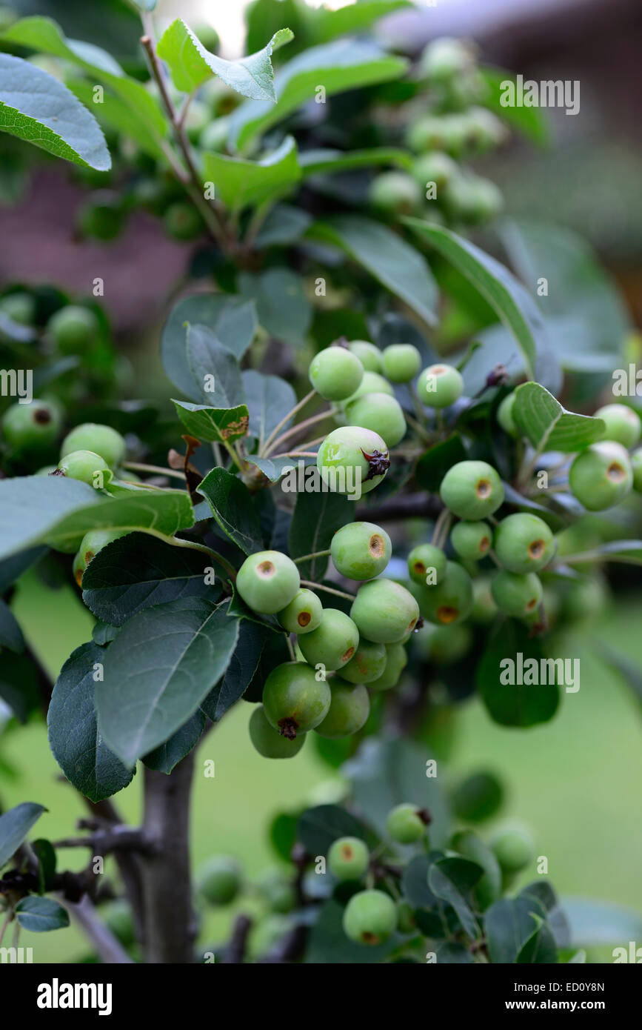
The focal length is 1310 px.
Euclidean the cluster of green fruit at (444, 143)–the green leaf at (308, 81) ... 4.7 inches.
the cluster of green fruit at (444, 143) z distance from camera ... 24.3 inches.
real distance the dark green leaf at (161, 671) to the fruit stem at (301, 427) ... 4.1 inches.
distance from camera to the green leaf at (308, 81) ... 20.3 inches.
the green crabapple at (295, 699) → the tree trunk at (168, 866) length ... 6.2 inches.
the point at (580, 629) → the point at (303, 699) length ... 13.4 inches.
